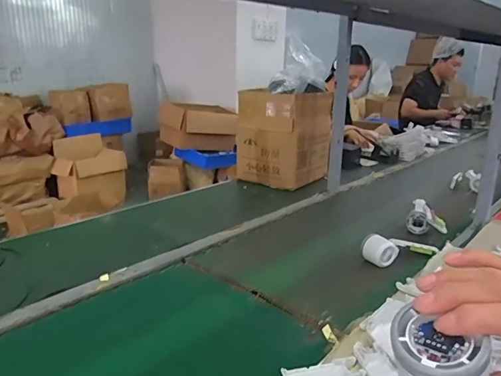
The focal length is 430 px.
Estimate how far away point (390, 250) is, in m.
0.90
